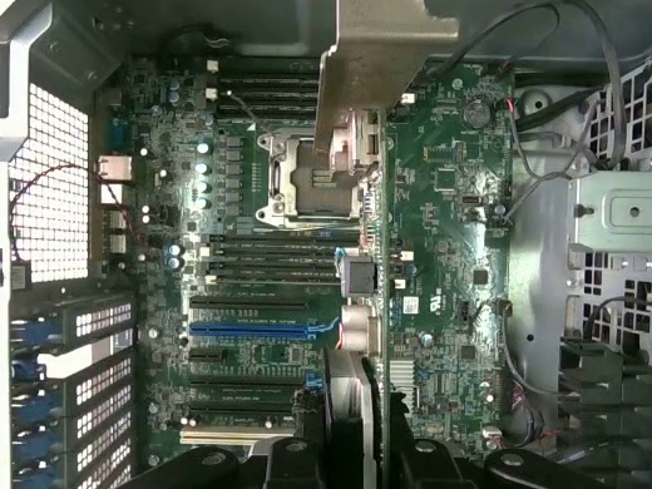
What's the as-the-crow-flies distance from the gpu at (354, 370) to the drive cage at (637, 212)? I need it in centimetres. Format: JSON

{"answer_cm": 25.6}

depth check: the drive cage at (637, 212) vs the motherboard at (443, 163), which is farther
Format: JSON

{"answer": "motherboard"}

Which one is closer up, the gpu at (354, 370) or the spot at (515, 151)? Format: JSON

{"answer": "gpu at (354, 370)"}

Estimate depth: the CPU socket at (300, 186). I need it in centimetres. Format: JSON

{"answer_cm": 37.7}

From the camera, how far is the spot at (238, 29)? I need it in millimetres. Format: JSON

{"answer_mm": 346}

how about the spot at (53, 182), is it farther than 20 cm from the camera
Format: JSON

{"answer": true}

